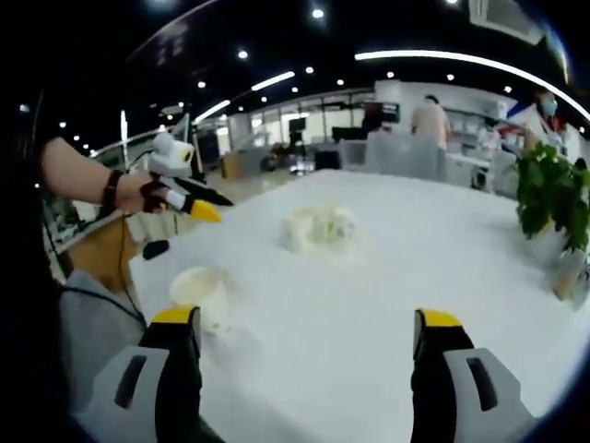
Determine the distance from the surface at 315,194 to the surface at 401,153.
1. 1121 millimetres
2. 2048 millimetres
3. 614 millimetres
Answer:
3
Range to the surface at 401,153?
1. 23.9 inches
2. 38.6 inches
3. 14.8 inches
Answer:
2
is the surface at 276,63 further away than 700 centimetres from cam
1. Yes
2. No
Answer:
2
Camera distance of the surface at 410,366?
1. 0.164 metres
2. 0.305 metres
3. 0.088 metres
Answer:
1
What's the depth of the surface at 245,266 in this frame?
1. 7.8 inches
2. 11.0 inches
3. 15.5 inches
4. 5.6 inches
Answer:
3
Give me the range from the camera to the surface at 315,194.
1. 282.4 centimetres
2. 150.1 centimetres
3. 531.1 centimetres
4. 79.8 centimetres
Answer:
4
